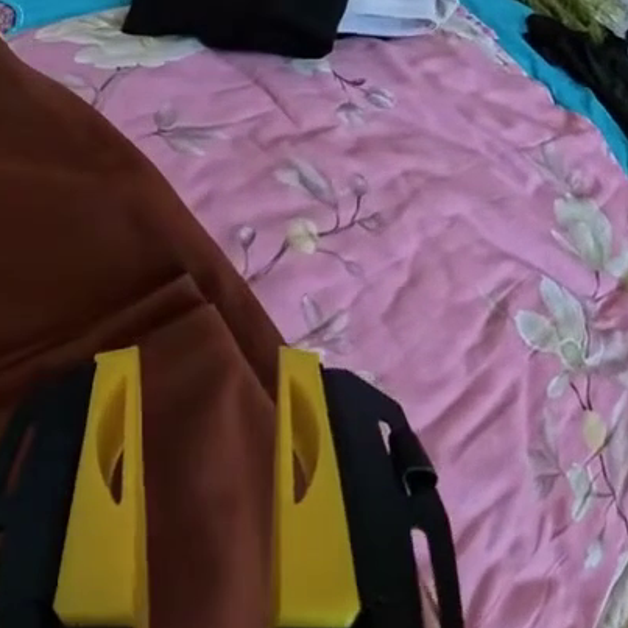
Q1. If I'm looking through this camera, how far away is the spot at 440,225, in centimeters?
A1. It's 38.6 centimeters away.

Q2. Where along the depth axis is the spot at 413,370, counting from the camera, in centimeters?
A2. Roughly 31.8 centimeters from the viewpoint.

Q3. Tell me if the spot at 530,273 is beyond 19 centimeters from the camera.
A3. yes

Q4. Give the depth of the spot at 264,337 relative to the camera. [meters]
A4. About 0.258 meters from the camera.

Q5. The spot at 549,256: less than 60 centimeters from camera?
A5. yes

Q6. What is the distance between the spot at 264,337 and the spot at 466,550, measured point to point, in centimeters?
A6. Close to 20.8 centimeters.

